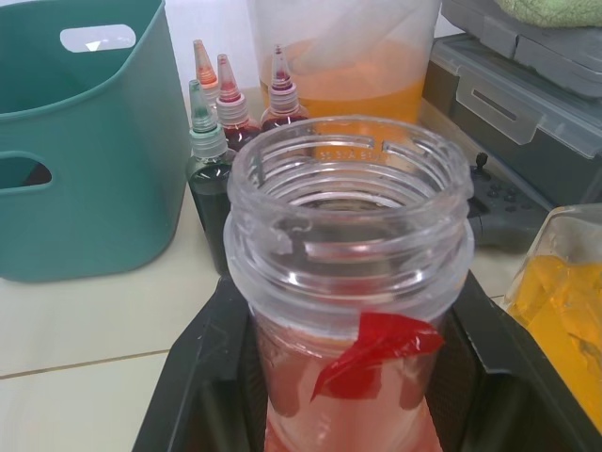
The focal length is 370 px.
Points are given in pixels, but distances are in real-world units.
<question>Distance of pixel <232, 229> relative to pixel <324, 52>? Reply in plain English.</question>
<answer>Estimated: 0.268 metres.</answer>
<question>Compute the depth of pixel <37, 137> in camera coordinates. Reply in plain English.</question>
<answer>It's roughly 0.199 metres from the lens.</answer>
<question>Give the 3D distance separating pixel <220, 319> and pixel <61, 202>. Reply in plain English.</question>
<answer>Around 0.215 metres.</answer>
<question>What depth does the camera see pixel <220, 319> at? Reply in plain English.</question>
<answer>Its depth is about 0.064 metres.</answer>
